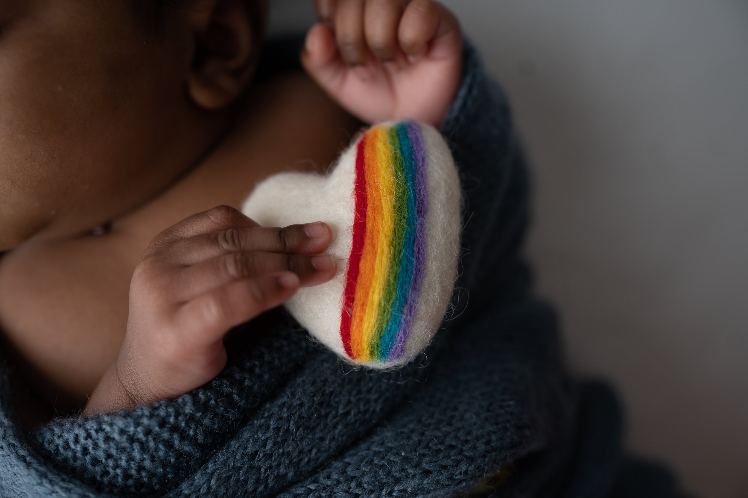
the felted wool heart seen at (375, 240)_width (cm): 5.8
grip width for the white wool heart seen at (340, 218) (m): 0.054
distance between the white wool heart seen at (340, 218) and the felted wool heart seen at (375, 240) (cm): 1.2
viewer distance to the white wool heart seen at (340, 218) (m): 0.183
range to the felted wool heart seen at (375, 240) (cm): 17.6
